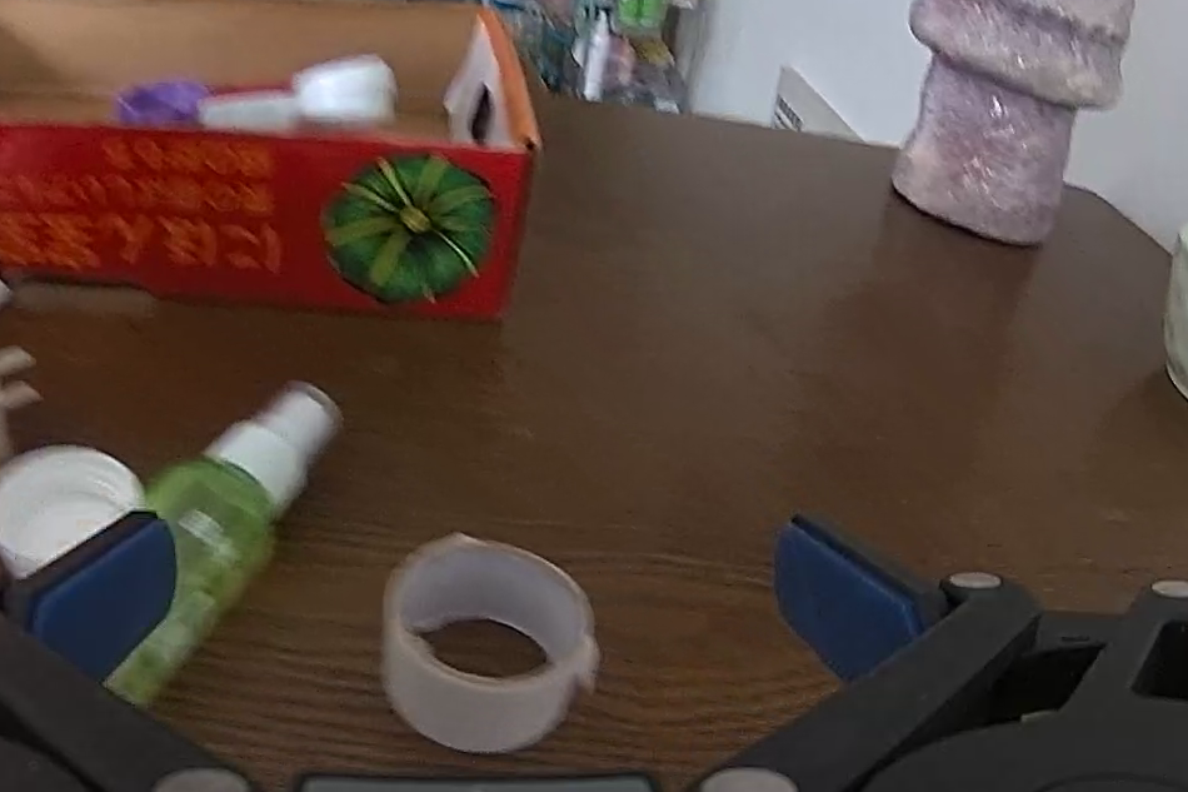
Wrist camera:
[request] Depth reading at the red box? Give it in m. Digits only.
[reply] 0.315
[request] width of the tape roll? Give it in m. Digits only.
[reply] 0.045
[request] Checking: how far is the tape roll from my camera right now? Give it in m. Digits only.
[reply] 0.209
